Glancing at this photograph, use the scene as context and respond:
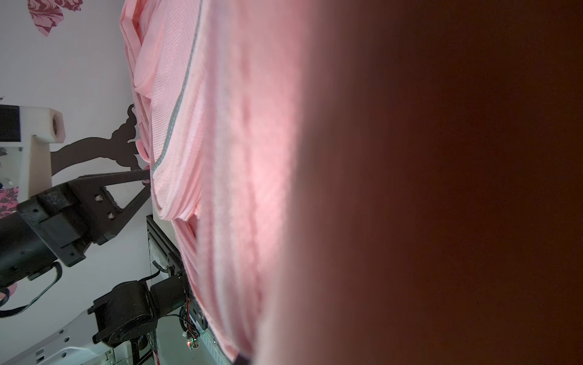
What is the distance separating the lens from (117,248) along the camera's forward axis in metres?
0.61

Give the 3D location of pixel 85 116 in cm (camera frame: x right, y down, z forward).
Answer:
(-48.4, -13.6, 49.3)

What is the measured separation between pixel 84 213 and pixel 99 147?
17.03 inches

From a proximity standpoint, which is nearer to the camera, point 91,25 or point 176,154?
point 176,154

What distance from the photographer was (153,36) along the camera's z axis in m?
0.19

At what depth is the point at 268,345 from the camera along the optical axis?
0.07m

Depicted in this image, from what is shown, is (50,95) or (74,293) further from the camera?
(74,293)

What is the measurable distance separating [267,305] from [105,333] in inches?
16.47

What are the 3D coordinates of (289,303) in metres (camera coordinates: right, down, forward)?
(0.001, 0.045, 0.078)

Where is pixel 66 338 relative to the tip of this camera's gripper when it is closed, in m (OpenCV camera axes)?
(-0.343, 0.184, 0.222)

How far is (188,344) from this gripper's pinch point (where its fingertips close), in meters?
0.53

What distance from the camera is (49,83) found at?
0.45 meters

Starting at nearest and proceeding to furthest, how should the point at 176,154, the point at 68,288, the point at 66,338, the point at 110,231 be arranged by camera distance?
the point at 176,154 → the point at 110,231 → the point at 66,338 → the point at 68,288

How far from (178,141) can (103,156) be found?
0.54 meters

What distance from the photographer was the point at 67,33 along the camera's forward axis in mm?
447

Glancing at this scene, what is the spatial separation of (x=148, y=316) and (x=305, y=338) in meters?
0.41

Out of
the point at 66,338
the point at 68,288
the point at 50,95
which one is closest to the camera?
the point at 66,338

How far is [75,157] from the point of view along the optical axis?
0.49m

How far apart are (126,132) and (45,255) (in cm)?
43.9

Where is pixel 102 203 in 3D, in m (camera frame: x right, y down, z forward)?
(-0.189, 0.025, 0.210)

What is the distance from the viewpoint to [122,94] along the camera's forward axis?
52.7 centimetres

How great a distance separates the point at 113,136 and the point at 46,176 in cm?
39.7

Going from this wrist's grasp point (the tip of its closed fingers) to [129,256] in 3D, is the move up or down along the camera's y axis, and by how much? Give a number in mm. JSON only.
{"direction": "down", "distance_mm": 177}

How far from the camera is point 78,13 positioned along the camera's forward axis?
1.473ft

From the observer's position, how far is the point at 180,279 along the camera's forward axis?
43.7 cm

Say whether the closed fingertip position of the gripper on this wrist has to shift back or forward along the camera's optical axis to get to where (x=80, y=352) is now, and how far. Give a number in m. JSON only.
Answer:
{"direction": "forward", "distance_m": 0.218}
